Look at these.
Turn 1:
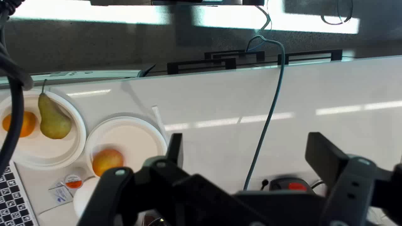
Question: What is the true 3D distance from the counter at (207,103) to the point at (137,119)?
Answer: about 6.9 inches

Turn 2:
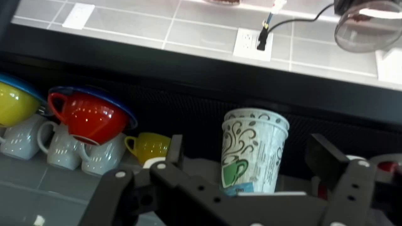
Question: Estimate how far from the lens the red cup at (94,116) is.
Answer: about 12.9 inches

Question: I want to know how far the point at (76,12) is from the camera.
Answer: about 30.3 inches

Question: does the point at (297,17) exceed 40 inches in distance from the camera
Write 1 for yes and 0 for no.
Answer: 0

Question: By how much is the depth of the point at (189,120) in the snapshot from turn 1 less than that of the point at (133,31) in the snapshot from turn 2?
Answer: 6.2 inches

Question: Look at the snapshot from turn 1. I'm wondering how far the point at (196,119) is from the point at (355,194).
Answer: about 20.1 inches

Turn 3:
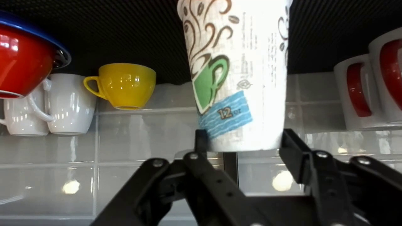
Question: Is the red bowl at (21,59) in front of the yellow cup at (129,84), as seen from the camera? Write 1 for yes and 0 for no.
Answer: 1

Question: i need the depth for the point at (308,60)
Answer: about 14.1 inches

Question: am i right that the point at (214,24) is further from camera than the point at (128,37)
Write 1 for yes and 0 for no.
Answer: 0

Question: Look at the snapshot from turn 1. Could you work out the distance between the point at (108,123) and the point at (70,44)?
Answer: about 35.5 inches

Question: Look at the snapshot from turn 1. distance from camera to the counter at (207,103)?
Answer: about 22.9 inches

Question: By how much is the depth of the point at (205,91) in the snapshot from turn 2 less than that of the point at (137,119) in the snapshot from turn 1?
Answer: 11.1 inches

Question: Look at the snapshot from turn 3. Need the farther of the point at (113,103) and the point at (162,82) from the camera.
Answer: the point at (162,82)

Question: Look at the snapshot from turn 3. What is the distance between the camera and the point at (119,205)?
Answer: about 3.5 inches

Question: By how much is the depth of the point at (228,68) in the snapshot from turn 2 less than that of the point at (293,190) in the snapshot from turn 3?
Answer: 5.4 inches

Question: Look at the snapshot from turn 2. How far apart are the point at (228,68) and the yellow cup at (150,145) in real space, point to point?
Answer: about 10.5 inches

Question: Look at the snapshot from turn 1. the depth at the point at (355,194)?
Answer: about 3.4 inches

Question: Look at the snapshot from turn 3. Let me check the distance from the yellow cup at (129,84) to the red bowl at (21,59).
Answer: about 5.8 inches

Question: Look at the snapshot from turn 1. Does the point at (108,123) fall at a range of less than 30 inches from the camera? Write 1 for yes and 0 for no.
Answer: 1

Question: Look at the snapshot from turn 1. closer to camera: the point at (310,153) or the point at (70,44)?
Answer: the point at (310,153)

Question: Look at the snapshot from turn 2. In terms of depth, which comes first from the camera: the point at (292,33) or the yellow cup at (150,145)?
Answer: the yellow cup at (150,145)

